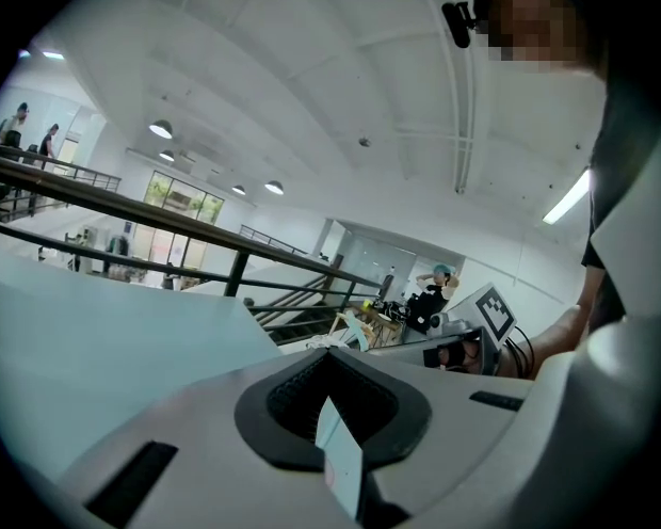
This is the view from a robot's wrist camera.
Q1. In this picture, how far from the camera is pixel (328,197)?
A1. 4.57 m

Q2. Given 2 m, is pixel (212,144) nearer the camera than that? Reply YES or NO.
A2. NO

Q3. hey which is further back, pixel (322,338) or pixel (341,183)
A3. Pixel (341,183)

